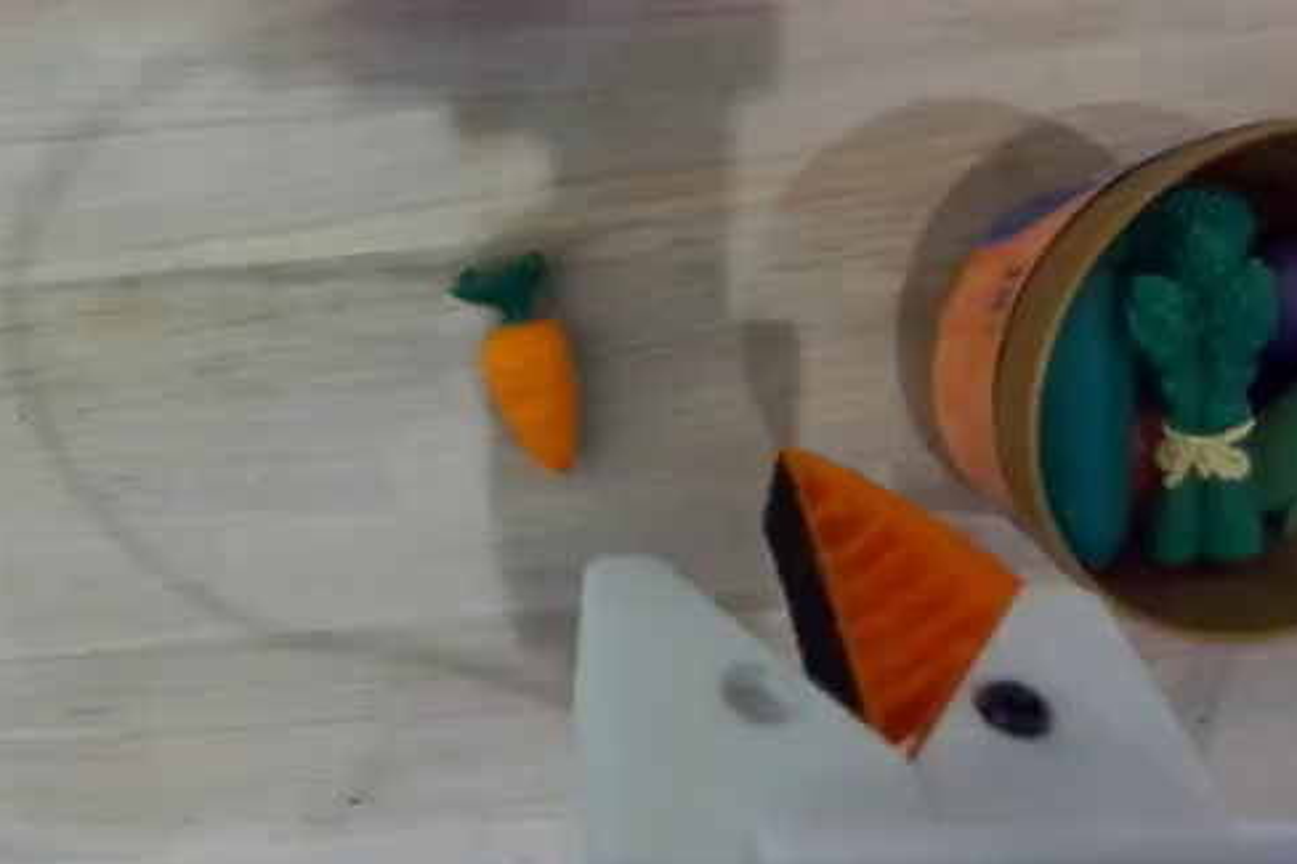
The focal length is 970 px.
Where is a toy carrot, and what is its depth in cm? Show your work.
Pixel: (524, 357)
Opposite edges: (496, 265), (552, 470)
Size in the image = sqrt((552 - 496)^2 + (470 - 265)^2) = 213 px
Actual size ≈ 7.3 cm
Depth = focal length * actual size / size in the image = 970 * 7.3 / 213 = 33.2 cm
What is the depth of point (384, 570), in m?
0.362
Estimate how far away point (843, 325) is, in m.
0.351
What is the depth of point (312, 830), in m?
0.378
